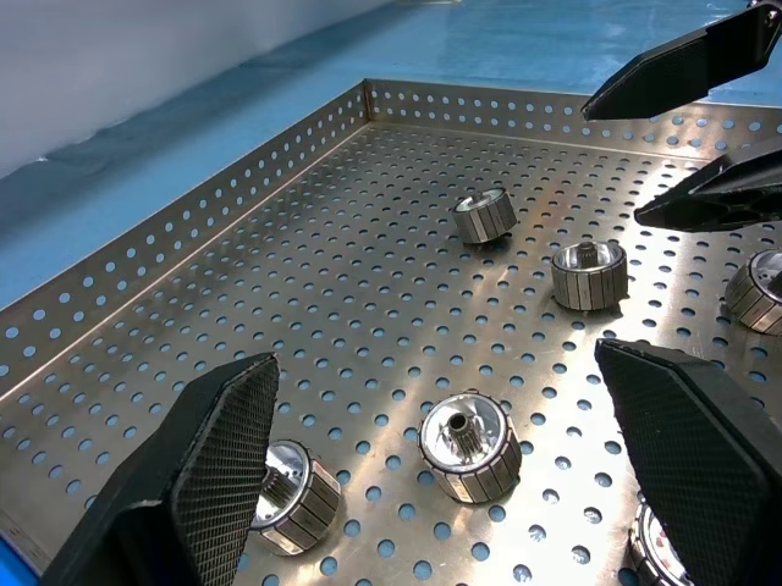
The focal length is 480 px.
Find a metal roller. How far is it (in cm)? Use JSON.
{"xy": [468, 444], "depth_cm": 17.3}
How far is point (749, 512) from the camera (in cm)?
6.1
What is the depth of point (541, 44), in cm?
57.3
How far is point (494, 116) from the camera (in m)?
0.40
